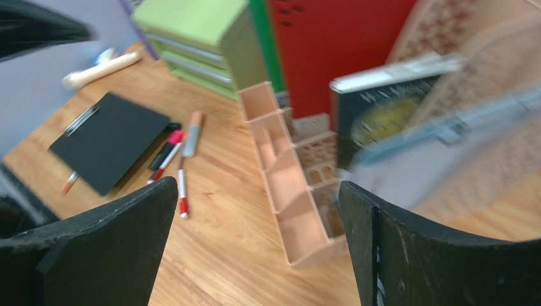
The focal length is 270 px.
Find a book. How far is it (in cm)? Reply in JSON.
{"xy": [380, 94], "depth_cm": 31.2}
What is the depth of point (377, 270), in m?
0.095
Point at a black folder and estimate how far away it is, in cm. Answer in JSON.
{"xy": [106, 139], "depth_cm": 65.5}
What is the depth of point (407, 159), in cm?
20.6
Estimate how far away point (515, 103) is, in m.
0.172
